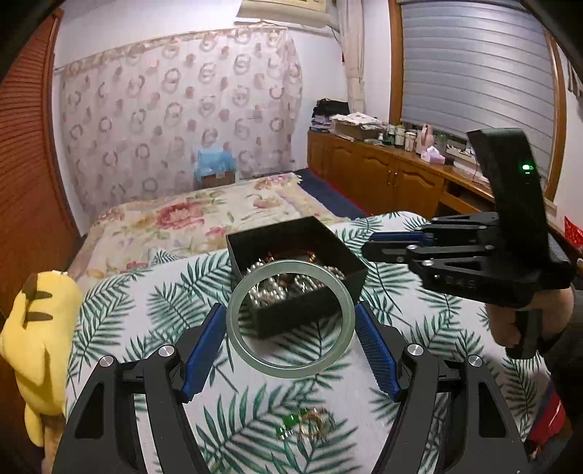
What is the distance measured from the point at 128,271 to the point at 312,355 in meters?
0.79

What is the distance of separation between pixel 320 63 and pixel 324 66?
5.4 centimetres

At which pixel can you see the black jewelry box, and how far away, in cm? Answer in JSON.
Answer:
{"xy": [361, 281], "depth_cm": 23.5}

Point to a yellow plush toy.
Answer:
(36, 328)

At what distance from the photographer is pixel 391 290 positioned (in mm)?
279

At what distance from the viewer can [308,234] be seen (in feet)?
1.06

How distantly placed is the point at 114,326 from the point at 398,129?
2018mm

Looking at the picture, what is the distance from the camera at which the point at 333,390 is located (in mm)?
175

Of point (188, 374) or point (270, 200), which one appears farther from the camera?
point (270, 200)

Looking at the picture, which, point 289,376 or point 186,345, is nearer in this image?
point 186,345

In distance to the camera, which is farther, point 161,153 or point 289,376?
point 161,153

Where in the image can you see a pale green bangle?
(292,371)

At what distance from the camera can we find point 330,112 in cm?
183.6

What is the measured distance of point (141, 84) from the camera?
1.15 metres

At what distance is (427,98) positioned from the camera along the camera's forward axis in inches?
49.72

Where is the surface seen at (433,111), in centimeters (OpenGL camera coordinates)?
(113.5, 109.0, -127.0)

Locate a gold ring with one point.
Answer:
(306,427)

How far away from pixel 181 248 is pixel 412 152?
64.19 inches

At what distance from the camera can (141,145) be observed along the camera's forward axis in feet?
4.77

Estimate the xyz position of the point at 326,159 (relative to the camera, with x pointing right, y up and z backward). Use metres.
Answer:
(0.335, 0.841, -1.996)

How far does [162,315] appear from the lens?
235 mm
